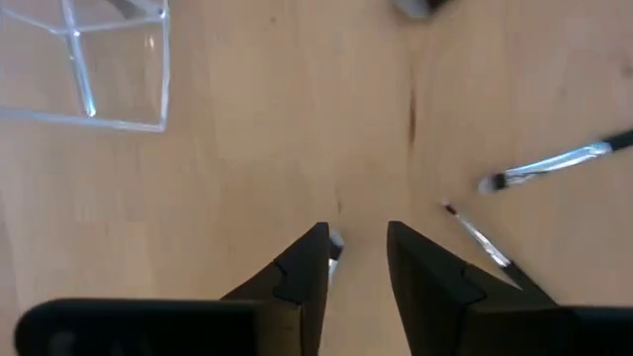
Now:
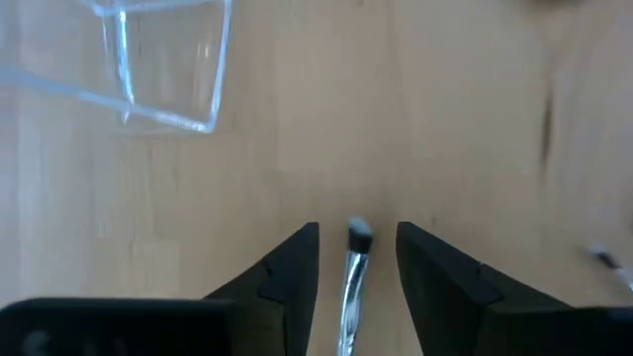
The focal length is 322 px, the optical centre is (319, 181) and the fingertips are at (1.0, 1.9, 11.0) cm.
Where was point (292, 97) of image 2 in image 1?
[226, 99]
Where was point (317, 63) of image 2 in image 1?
[245, 72]
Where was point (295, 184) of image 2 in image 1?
[233, 170]
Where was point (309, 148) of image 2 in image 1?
[242, 140]
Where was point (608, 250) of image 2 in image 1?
[451, 202]
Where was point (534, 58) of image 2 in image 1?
[402, 66]
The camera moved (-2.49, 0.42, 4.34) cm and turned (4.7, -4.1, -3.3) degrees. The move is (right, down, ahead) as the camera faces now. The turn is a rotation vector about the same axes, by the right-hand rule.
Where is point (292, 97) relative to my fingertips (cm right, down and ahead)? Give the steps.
In image 1: (226, 99)
Lens distortion: small
Without the rotation = (226, 99) rotated by (-4.7, 4.1, 3.3) degrees = (256, 123)
Shift in x = 256 - 292 = -36 px
Pixels from centre = 256 - 319 = -63 px
Depth = (focal length * move right - pixels from centre * move ahead) / shift = (322 * (-2.49) - (-63) * 4.34) / (-36) = (-801.78 - (-273.42)) / (-36) = -528.36 / (-36) = 14.7 cm
Right of the camera = (x - centre x) * depth / focal length = (292 - 319) * 14.7 / 322 = -1.2 cm
Down from the camera = (y - centre y) * depth / focal length = (97 - 181) * 14.7 / 322 = -3.8 cm
Offset = (right, down, depth) - fingertips = (-1.2, -3.8, 14.7) - (1.0, 1.9, 11.0) = (-2.2, -5.7, 3.7) cm
Between the fingers? no
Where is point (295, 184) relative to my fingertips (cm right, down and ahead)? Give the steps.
In image 1: (233, 170)
Lens distortion: small
Without the rotation = (233, 170) rotated by (-4.7, 4.1, 3.3) degrees = (257, 192)
Shift in x = 257 - 295 = -38 px
Pixels from centre = 257 - 319 = -62 px
Depth = (focal length * move right - pixels from centre * move ahead) / shift = (322 * (-2.49) - (-62) * 4.34) / (-38) = (-801.78 - (-269.08)) / (-38) = -532.7 / (-38) = 14.0 cm
Right of the camera = (x - centre x) * depth / focal length = (295 - 319) * 14.0 / 322 = -1.0 cm
Down from the camera = (y - centre y) * depth / focal length = (184 - 181) * 14.0 / 322 = 0.1 cm
Offset = (right, down, depth) - fingertips = (-1.0, 0.1, 14.0) - (1.0, 1.9, 11.0) = (-2.0, -1.8, 3.0) cm
Between the fingers? no
